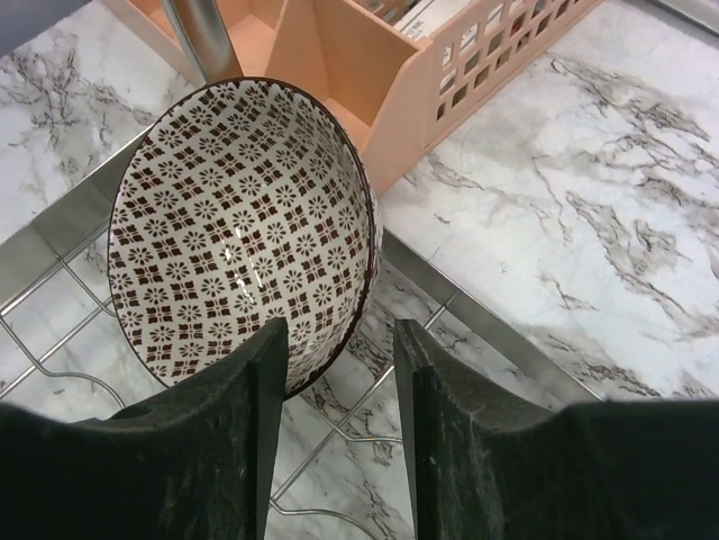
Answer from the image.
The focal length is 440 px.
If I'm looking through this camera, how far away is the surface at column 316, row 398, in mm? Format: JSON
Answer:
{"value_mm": 236}
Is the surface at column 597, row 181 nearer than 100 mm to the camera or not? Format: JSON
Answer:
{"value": false}
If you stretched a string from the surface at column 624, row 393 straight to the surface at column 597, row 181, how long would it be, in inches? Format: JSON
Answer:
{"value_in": 5.0}
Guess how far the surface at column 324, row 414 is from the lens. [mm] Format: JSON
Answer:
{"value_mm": 231}
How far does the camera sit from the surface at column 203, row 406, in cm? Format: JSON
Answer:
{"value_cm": 7.7}
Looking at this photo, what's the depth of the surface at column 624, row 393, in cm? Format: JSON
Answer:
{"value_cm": 22.5}
